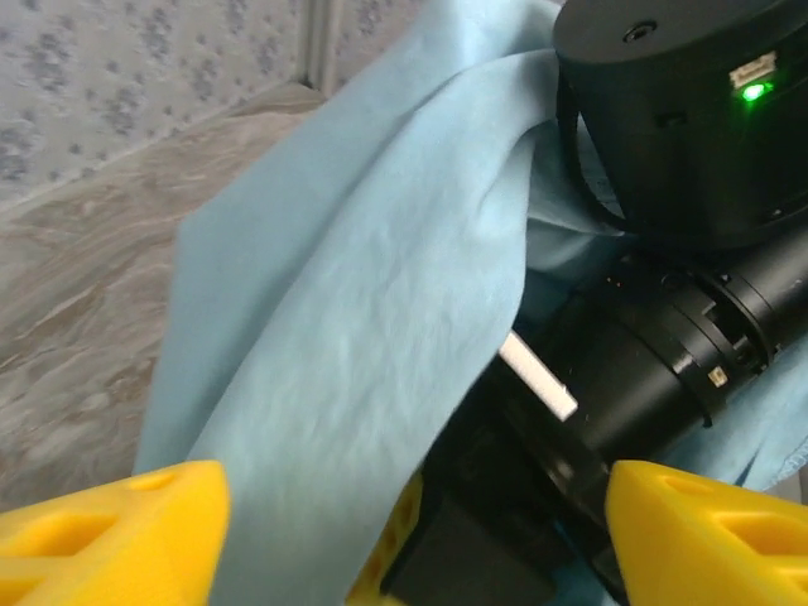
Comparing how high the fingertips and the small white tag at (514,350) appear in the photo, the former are lower.
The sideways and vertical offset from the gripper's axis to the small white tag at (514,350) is 1.0 in to the right and 0.2 in up.
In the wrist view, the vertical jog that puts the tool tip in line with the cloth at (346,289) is 1.2 in up.
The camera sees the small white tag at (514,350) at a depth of 5.0 in.
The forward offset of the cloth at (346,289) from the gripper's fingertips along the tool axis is 0.9 in.
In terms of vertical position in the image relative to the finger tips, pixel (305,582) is further down.
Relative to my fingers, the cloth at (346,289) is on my left.
